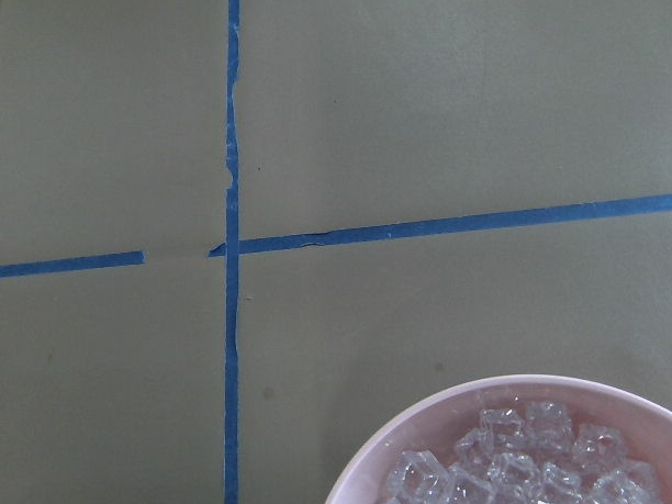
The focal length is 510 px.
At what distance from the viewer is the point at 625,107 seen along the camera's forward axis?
32.5 centimetres

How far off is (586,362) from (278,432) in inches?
7.77

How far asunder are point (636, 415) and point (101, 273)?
0.359 metres

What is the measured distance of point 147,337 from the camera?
0.370 metres

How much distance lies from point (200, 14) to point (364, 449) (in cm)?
36.2

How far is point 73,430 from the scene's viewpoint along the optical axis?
0.370 metres

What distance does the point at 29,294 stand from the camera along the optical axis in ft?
1.316

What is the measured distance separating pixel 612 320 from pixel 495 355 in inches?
2.80

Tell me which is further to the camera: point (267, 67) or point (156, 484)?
point (267, 67)

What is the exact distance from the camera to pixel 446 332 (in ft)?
1.061

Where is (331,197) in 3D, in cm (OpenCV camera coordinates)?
(-0.4, -3.9, 35.9)

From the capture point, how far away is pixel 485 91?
34.8 centimetres

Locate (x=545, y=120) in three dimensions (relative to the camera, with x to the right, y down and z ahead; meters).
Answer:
(0.138, -0.087, 0.335)

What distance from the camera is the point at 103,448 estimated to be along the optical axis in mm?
362

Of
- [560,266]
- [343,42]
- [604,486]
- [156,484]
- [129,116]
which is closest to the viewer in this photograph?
[604,486]

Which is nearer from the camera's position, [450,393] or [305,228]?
[450,393]

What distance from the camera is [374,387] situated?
32.7 centimetres

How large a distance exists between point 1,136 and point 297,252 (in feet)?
0.964

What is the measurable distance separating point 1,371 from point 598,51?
0.493 metres

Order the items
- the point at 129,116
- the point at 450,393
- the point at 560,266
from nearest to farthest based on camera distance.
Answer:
the point at 450,393
the point at 560,266
the point at 129,116

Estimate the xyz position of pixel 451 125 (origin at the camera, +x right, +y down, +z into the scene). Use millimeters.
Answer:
(80, -87, 349)

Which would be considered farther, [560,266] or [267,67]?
[267,67]

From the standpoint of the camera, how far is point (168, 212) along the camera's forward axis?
386mm
